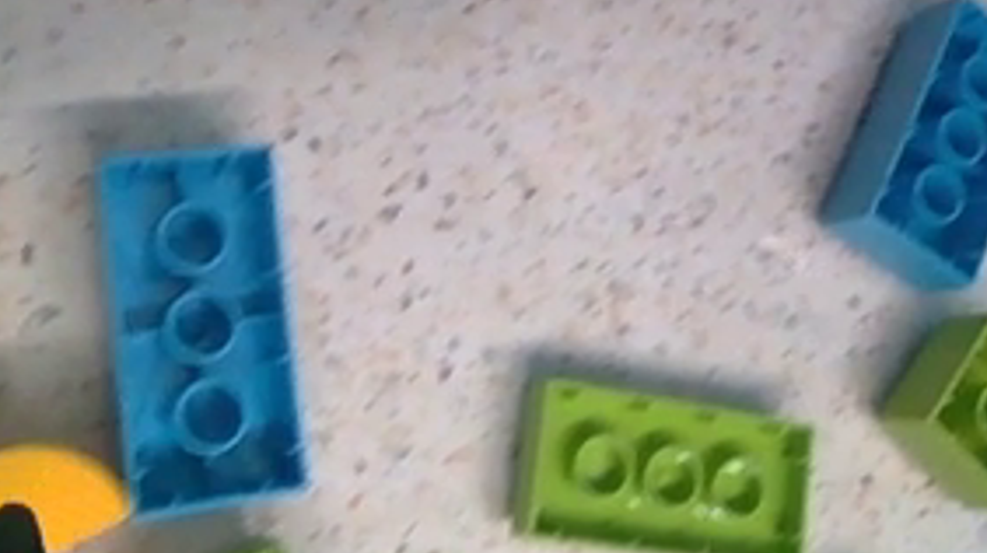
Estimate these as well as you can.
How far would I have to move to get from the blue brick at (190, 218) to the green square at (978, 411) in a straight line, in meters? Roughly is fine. 0.18 m or so.
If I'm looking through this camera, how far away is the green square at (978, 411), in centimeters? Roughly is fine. 30 cm, roughly.
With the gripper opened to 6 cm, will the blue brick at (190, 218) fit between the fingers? Yes
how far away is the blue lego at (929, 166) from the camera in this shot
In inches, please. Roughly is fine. About 12 in.
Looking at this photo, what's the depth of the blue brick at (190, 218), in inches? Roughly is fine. It's roughly 10 in from the lens.
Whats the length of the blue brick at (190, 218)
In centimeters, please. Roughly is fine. I'd put the blue brick at (190, 218) at 6 cm.
